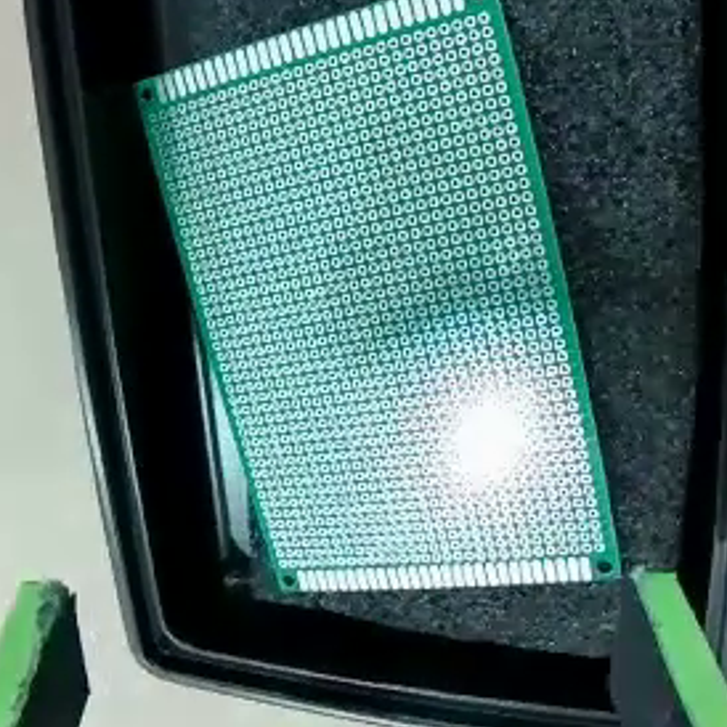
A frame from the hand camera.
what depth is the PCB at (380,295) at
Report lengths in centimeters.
18.9 cm
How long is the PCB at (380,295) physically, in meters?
0.121 m
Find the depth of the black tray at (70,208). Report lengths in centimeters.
18.7 cm
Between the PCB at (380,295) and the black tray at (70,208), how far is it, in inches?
2.6 in
